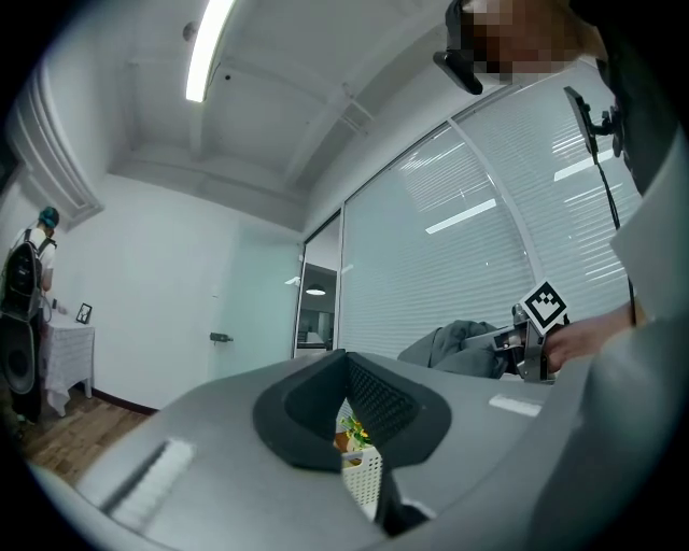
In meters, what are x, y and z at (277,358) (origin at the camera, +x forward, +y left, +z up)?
(1.689, 0.782, -1.020)

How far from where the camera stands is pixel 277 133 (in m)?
1.81

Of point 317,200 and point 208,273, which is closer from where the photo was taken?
point 208,273

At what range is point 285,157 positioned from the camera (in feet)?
7.28

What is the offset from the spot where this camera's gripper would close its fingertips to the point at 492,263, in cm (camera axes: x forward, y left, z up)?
(38.7, -56.1, 8.7)

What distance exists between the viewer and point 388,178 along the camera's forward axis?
3.669 feet

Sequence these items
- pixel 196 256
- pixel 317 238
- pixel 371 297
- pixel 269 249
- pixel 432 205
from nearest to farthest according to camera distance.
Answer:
1. pixel 432 205
2. pixel 371 297
3. pixel 196 256
4. pixel 269 249
5. pixel 317 238

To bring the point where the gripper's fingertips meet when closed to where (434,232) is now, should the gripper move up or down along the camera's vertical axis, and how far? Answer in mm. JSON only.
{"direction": "up", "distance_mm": 247}

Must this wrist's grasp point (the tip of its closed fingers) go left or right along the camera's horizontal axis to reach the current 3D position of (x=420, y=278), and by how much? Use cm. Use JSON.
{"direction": "right", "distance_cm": 36.3}

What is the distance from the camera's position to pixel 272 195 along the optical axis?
90.87 inches

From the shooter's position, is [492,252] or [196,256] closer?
[492,252]

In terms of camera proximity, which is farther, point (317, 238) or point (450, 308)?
point (317, 238)

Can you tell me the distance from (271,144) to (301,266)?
1.93 metres

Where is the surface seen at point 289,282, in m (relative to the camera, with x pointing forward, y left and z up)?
(2.029, 0.711, -0.138)

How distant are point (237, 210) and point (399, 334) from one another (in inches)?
91.16

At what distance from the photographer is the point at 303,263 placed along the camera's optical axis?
2221 mm

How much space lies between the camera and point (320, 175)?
2.56 meters

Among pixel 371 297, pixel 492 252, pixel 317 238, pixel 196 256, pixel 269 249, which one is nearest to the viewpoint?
pixel 492 252

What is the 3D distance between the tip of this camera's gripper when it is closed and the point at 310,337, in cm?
207.6

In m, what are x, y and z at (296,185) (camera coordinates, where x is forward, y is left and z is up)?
(2.629, 0.845, 1.531)

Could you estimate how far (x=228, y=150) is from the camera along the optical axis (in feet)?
6.18

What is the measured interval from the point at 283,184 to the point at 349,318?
251.0 cm

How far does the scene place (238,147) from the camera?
1892 millimetres

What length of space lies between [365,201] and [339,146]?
4.998 ft

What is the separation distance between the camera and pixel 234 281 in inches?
64.91

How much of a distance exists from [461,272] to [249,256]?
6.759 feet

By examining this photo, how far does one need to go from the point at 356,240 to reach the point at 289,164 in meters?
2.15
